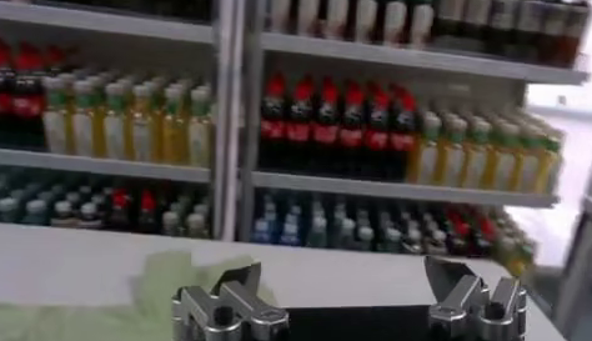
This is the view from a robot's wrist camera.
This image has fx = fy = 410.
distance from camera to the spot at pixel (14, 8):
1.059 m
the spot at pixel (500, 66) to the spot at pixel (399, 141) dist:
0.317 m
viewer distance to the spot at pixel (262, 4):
0.901 m
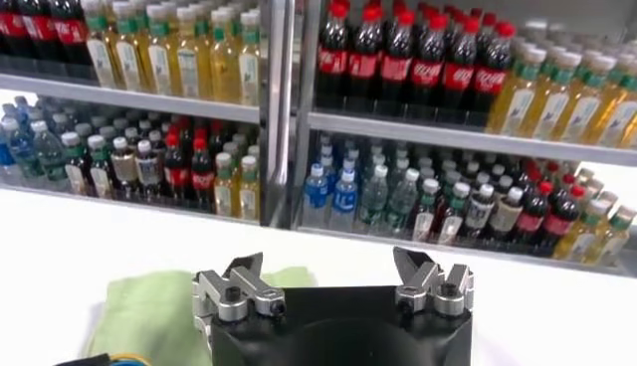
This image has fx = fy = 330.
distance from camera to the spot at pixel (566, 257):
0.876 m
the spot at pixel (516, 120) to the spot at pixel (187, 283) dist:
0.793 m
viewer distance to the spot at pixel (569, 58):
0.687 m
